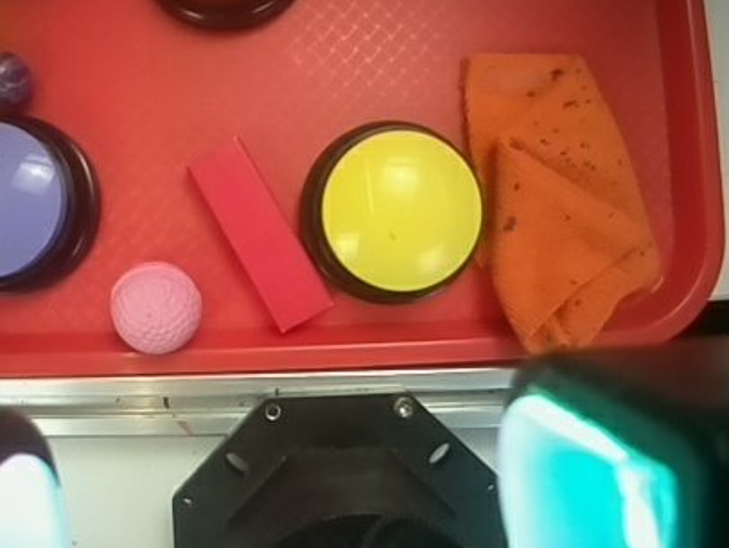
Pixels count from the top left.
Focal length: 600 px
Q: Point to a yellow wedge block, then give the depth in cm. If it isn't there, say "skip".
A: skip
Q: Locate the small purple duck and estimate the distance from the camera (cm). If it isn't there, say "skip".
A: skip
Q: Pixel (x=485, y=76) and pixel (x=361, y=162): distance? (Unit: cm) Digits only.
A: 8.6
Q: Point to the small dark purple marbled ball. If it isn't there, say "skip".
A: (x=4, y=76)
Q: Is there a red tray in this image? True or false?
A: true
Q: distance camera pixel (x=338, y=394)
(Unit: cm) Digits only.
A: 29.4
